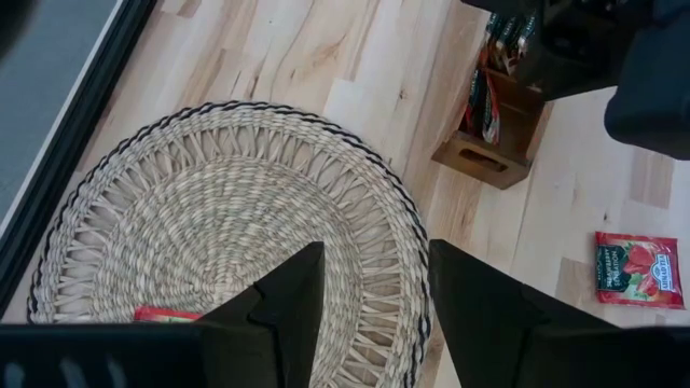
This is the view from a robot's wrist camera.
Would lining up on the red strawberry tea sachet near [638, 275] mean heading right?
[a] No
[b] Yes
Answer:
[b] Yes
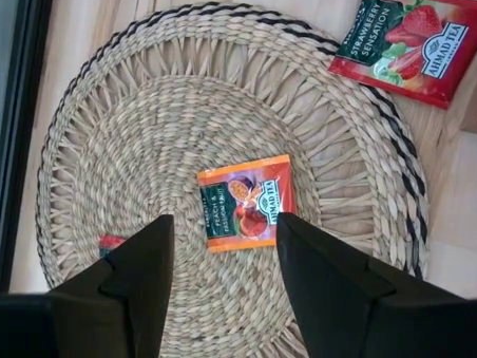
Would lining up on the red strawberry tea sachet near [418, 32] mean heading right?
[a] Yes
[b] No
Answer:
[a] Yes
